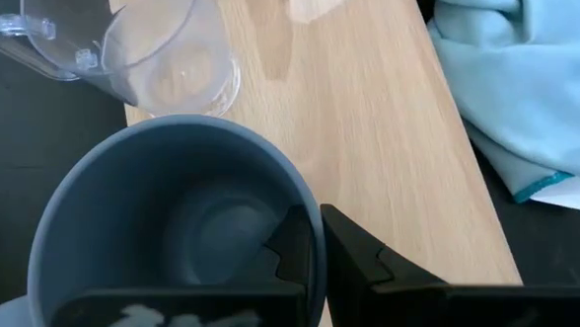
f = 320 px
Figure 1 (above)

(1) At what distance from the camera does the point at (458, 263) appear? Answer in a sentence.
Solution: Its depth is about 17.2 cm.
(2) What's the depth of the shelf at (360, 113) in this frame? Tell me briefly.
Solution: Maybe 18.7 cm.
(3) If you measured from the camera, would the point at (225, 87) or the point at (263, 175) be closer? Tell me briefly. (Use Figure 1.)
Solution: Closer: the point at (263, 175)
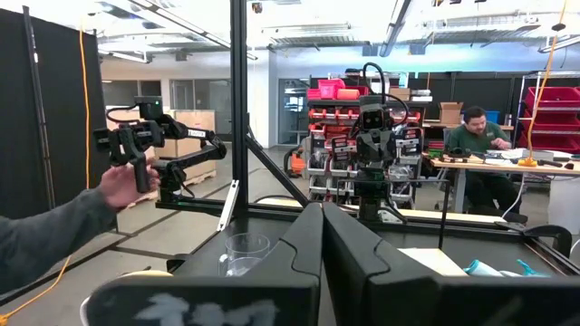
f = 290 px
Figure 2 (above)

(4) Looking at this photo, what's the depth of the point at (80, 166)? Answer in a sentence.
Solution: The camera is 232.0 cm from the point at (80, 166).
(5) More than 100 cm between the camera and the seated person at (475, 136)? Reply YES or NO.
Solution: YES
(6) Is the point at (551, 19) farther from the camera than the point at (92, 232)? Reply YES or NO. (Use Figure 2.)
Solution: YES
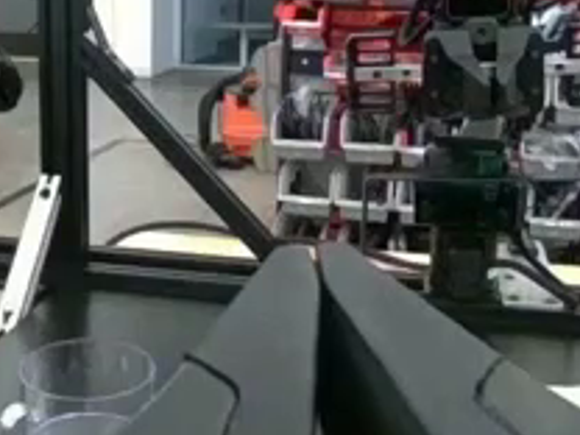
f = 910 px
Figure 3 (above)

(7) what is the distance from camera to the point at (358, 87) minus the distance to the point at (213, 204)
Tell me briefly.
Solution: 151.7 cm behind.
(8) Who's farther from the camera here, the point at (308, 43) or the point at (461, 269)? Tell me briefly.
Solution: The point at (308, 43), by depth.
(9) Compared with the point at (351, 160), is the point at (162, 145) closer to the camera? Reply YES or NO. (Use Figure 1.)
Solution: YES
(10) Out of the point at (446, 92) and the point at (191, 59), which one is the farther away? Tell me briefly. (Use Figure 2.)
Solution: The point at (191, 59), I'd say.
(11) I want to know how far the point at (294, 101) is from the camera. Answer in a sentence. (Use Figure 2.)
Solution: I'd estimate 506.0 cm.
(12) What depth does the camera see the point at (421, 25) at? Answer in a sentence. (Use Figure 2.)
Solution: The point at (421, 25) sits about 440.2 cm away.
